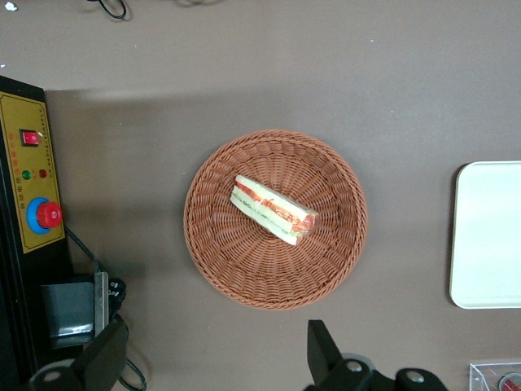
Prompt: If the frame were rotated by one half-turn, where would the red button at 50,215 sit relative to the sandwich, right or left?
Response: right

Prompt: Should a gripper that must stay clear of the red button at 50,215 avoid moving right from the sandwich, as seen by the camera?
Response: no

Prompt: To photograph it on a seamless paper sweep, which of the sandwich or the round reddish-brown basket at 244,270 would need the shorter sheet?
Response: the sandwich

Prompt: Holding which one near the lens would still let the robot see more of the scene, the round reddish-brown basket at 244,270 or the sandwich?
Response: the sandwich

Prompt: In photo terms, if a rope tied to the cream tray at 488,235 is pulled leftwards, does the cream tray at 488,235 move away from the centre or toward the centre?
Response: toward the centre

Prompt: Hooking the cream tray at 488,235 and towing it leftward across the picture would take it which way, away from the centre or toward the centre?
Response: toward the centre

